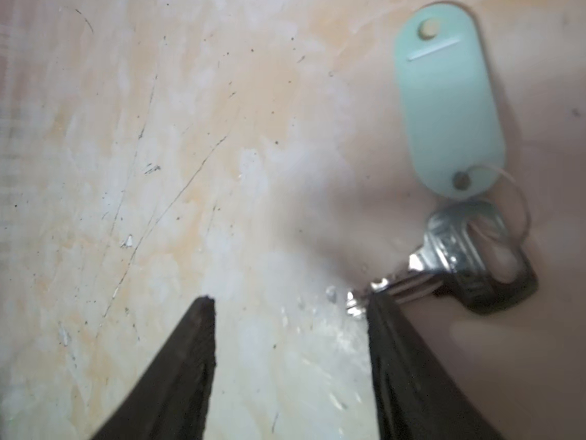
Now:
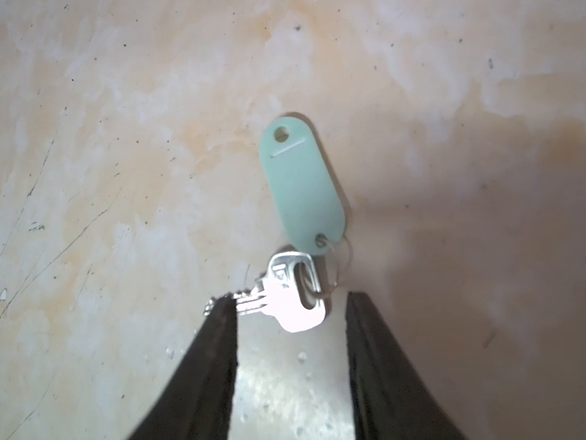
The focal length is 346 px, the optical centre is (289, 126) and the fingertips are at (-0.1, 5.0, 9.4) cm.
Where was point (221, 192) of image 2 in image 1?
[381, 84]
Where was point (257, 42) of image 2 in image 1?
out of view
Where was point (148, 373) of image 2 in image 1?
[305, 319]
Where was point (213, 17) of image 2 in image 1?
out of view
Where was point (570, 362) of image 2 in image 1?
out of view
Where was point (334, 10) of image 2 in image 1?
out of view
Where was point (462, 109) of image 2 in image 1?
out of view
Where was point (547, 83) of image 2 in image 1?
out of view
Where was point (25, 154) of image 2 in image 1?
[131, 96]
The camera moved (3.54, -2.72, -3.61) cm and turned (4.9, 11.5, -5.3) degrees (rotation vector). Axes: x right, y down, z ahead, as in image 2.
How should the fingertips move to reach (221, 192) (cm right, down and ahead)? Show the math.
Same point in image 1: (381, 84)
Lens distortion: small
Corrected for the turn = (381, 84) rotated by (-4.9, -11.5, 5.3) degrees = (311, 120)
Disparity in x = 311 - 221 = 90 px
Pixels from centre = 311 - 289 = 22 px
Depth = (focal length * move right - pixels from centre * move ahead) / disparity = (346 * 3.54 - 22 * (-3.61)) / 90 = (1224.84 - (-79.42)) / 90 = 1304.26 / 90 = 14.5 cm
Right of the camera ≈ -2.8 cm
Down from the camera ≈ 2.5 cm
Offset = (right, down, depth) - fingertips = (-2.8, 2.5, 14.5) - (-0.1, 5.0, 9.4) = (-2.7, -2.5, 5.1) cm
Between the fingers? no
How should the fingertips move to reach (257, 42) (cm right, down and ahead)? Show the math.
Same point in image 1: out of view, so can't triangulate
Depth ≈ 15.1 cm
Right of the camera ≈ -1.4 cm
Down from the camera ≈ -3.4 cm
Offset = (right, down, depth) - fingertips = (-1.4, -3.4, 15.1) - (-0.1, 5.0, 9.4) = (-1.3, -8.4, 5.7) cm
Between the fingers? no
